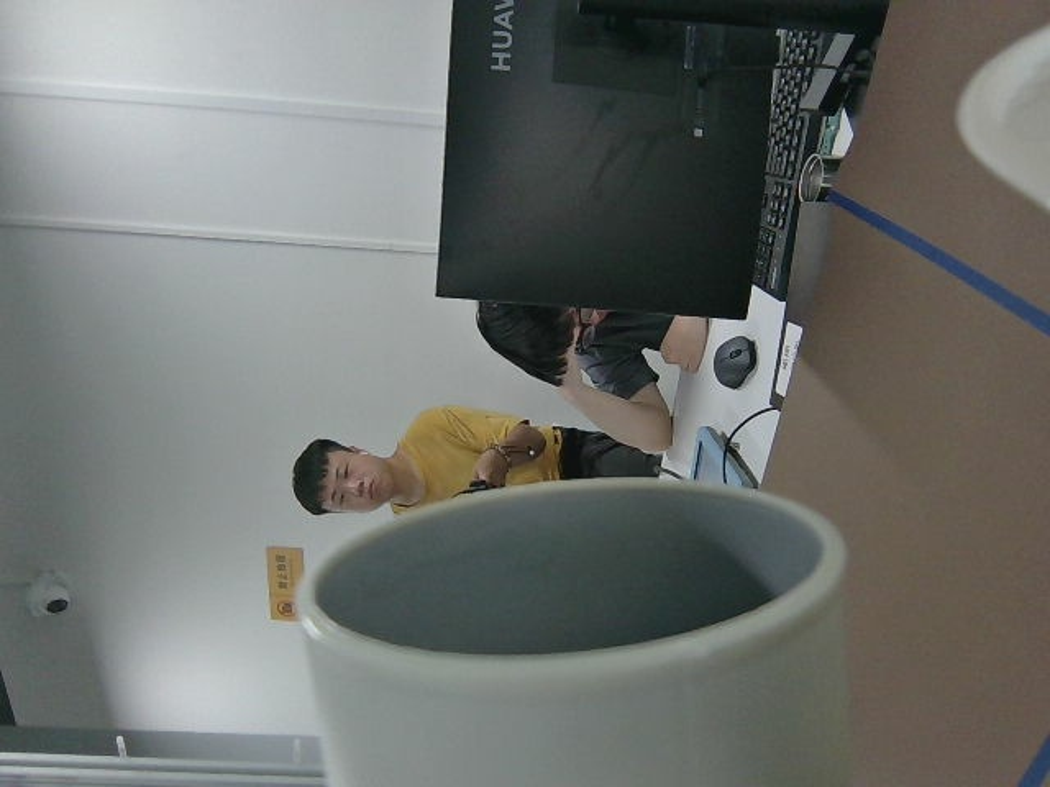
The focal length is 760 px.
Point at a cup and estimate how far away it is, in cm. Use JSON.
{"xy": [599, 632], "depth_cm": 15.4}
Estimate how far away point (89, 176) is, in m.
2.461
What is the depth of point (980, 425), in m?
0.458
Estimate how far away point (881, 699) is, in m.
0.545
